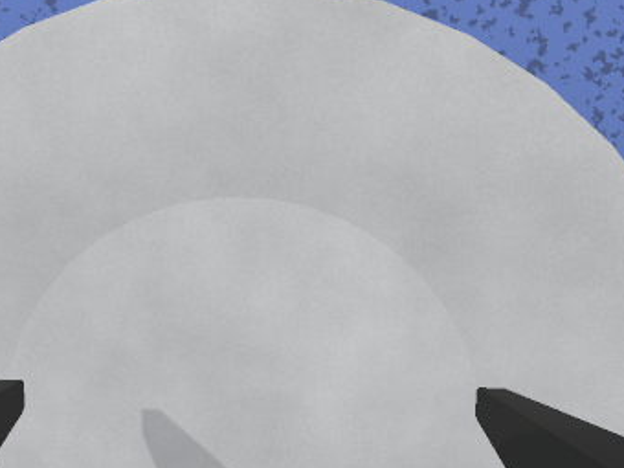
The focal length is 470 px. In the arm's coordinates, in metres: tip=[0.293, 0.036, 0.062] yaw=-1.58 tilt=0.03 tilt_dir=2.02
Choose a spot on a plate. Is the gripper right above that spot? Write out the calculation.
Plate: at (248, 278)
Going straight down, the gripper lands at: (254, 333)
Offset right in the image ≈ -0.002 m
Offset up in the image ≈ 0.015 m
Image right, in the arm's axes = (cos(yaw), sin(yaw)) = (cos(-1.58), sin(-1.58)) = (-0.009, -1.000)
Image up, in the arm's axes = (-sin(yaw), cos(yaw)) = (1.000, -0.009)
Move = offset right * image right + offset up * image up = -0.002 * (-0.009, -1.000) + 0.015 * (1.000, -0.009) = (0.015, 0.002) m
Goal = tip + move = (0.293, 0.036) + (0.015, 0.002) = (0.308, 0.038) m
Distance to move = sqrt(0.015^2 + 0.002^2) = 0.015 m
Lined up (within 0.02 m)? 0.015 < 0.02, so yes
